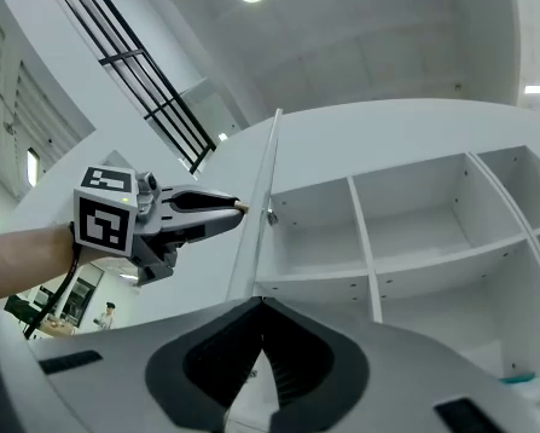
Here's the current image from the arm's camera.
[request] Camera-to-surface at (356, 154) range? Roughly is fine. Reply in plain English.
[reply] The camera is separated from the surface at (356, 154) by 98 centimeters.
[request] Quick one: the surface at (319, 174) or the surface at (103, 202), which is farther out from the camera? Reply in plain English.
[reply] Of the two, the surface at (103, 202) and the surface at (319, 174), the farther is the surface at (319, 174).
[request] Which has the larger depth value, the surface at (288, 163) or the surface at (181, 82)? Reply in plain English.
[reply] Measured from the camera, the farther of the surface at (288, 163) and the surface at (181, 82) is the surface at (181, 82).
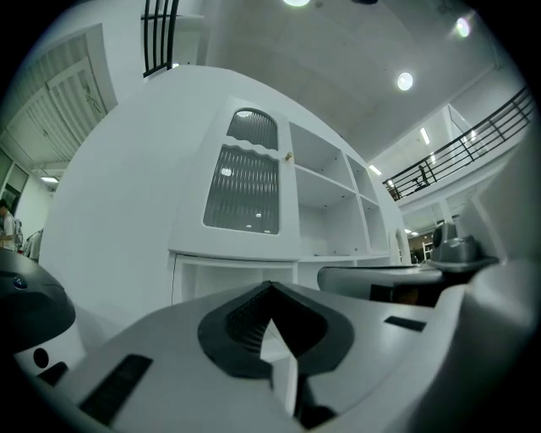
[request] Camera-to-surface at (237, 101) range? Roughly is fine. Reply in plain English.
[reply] The camera is separated from the surface at (237, 101) by 42 centimeters.
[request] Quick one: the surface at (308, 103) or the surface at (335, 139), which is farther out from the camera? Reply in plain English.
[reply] Of the two, the surface at (335, 139) and the surface at (308, 103), the farther is the surface at (308, 103).
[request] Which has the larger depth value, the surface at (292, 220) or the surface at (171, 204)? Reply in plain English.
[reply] Measured from the camera, the farther of the surface at (292, 220) and the surface at (171, 204) is the surface at (171, 204).
